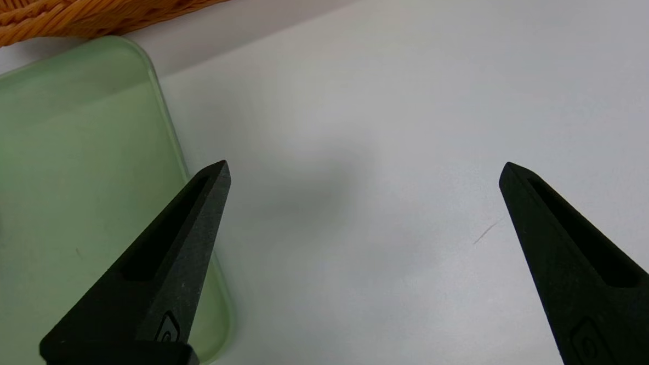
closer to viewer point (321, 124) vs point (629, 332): point (629, 332)
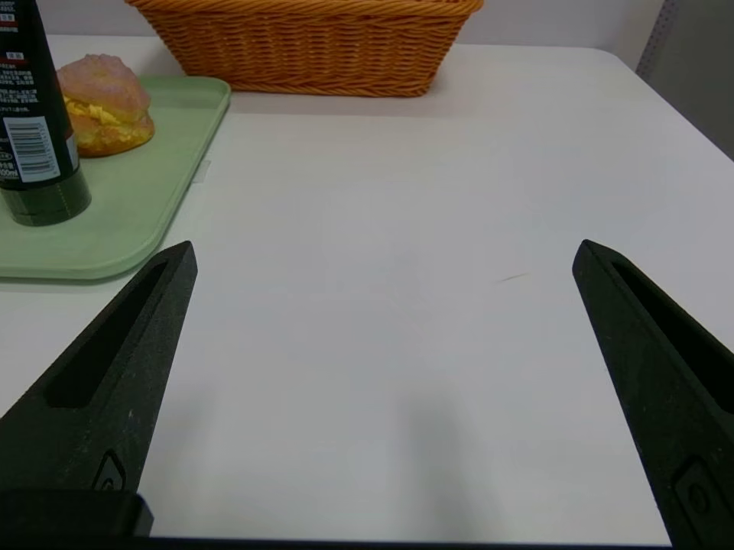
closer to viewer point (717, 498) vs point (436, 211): point (717, 498)
